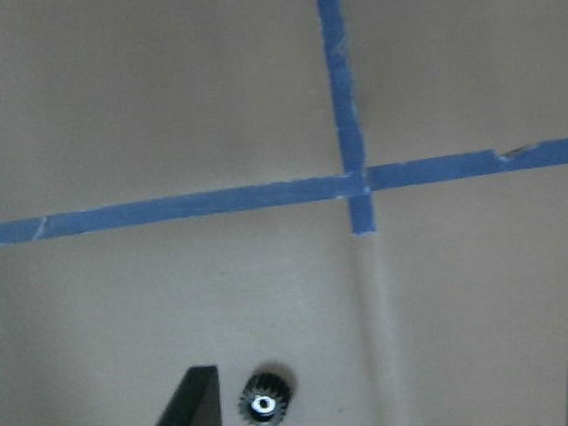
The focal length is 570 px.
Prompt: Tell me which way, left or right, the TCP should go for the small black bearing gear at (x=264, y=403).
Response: left

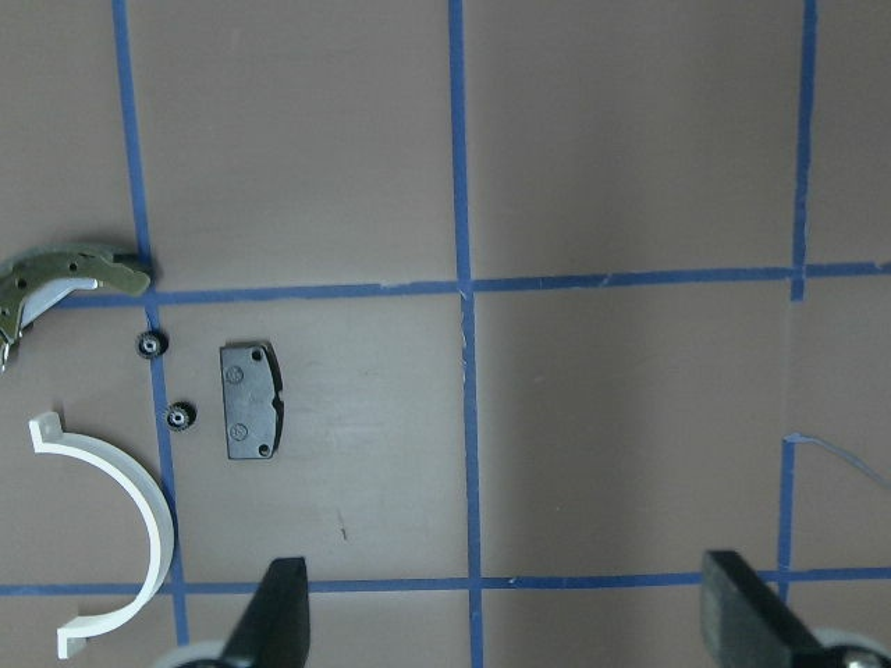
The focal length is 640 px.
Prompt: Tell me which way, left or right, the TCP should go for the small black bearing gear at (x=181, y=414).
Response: left

